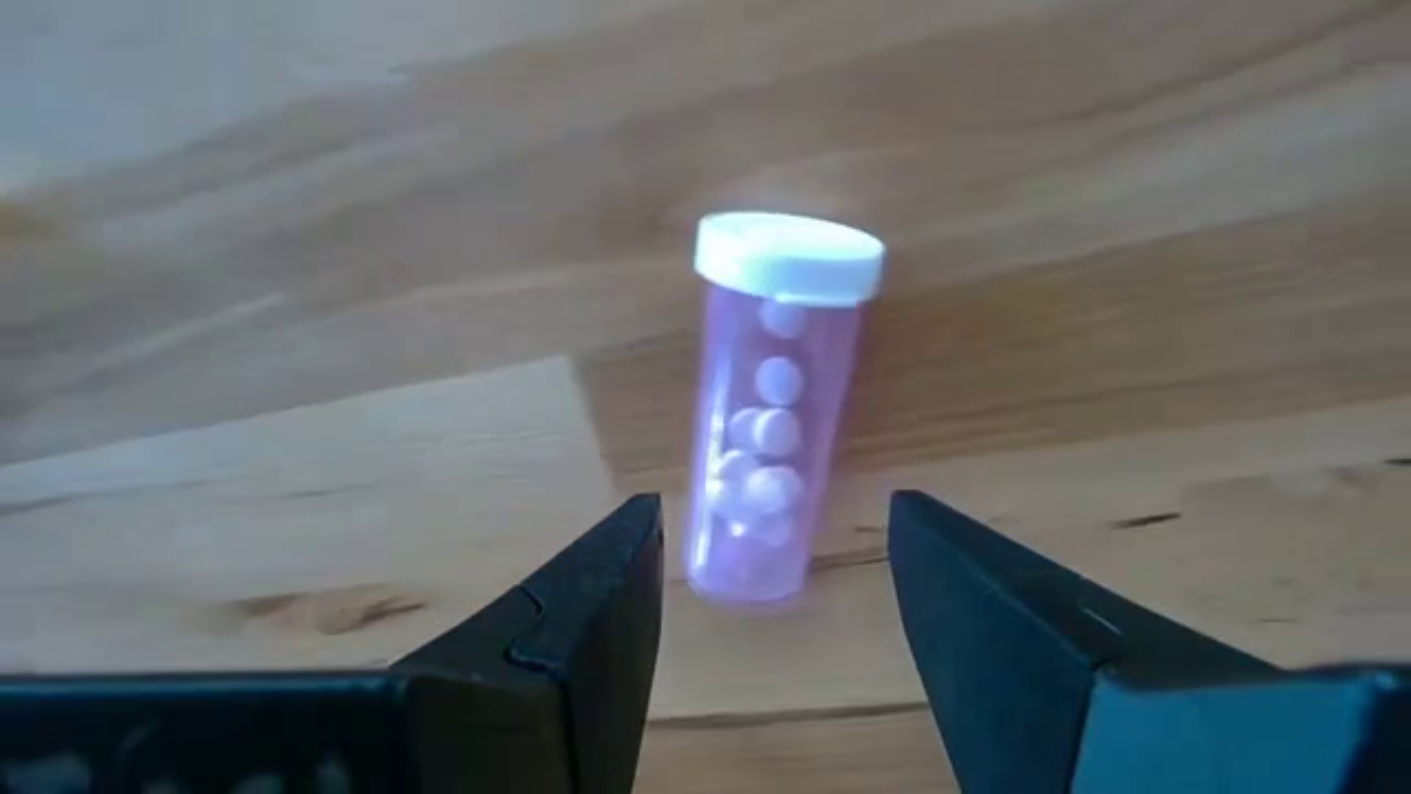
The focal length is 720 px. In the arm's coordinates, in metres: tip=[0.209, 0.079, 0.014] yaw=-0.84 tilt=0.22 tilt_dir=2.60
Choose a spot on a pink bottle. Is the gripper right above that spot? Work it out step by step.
Pink bottle: pixel (759, 451)
Where the gripper would land: (799, 472)
Error right in the picture: about -0.007 m
Error up in the picture: about 0.004 m
Picture right, in the arm's axes = (cos(yaw), sin(yaw)) = (cos(-0.84), sin(-0.84)) = (0.667, -0.745)
Picture up, in the arm's axes = (-sin(yaw), cos(yaw)) = (0.745, 0.667)
Move = error right * picture right + error up * picture up = -0.007 * (0.667, -0.745) + 0.004 * (0.745, 0.667) = (-0.002, 0.008) m
Goal = tip + move = (0.209, 0.079) + (-0.002, 0.008) = (0.207, 0.087) m
Length of the move = sqrt((-0.002)^2 + 0.008^2) = 0.008 m
Lined up (within 0.02 m)? 0.008 < 0.02, so yes
